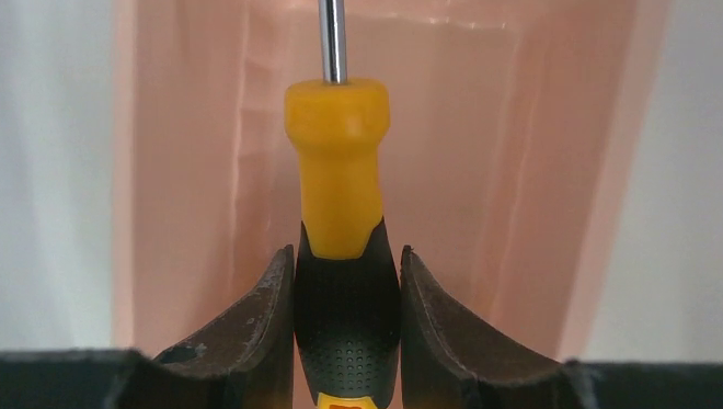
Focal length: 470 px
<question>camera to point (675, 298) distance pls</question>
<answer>about 33.0 centimeters</answer>
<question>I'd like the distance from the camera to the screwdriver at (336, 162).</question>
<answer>about 11.4 centimeters</answer>
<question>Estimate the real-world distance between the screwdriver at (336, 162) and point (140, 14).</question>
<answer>about 14.4 centimeters</answer>
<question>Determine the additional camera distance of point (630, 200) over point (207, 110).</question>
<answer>about 4.9 centimeters</answer>
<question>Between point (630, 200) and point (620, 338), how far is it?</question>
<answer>about 10.2 centimeters</answer>
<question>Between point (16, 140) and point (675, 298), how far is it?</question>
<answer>about 51.0 centimeters</answer>
